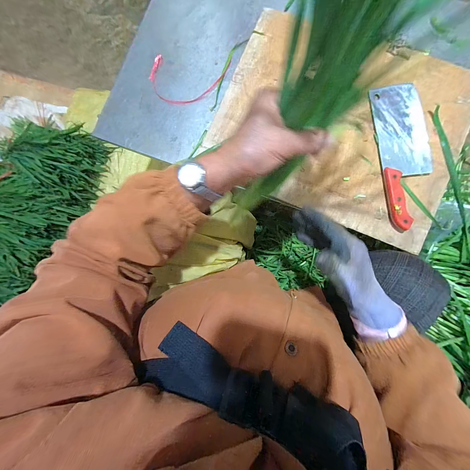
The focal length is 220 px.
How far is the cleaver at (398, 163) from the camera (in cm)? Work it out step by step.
Edge pixels: (384, 87), (409, 228)
Physical span ≈ 28.6 cm
Span in pixels = √((409 - 384)² + (228 - 87)²) = 143 px
Depth = focal length · physical span / span in pixels = 220 · 28.6 / 143 = 44.0 cm
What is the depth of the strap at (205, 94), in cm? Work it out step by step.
Edge pixels: (150, 74), (214, 90)
Physical span ≈ 15.6 cm
Span in pixels = √((214 - 150)² + (90 - 74)²) = 66 px
Depth = focal length · physical span / span in pixels = 220 · 15.6 / 66 = 52.0 cm
